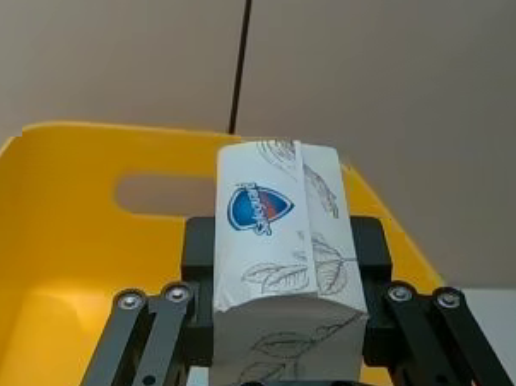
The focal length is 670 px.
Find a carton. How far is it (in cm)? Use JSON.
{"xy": [279, 238], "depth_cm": 15.2}
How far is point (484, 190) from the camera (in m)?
0.51
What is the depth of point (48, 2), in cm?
41.0
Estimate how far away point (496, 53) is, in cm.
47.3
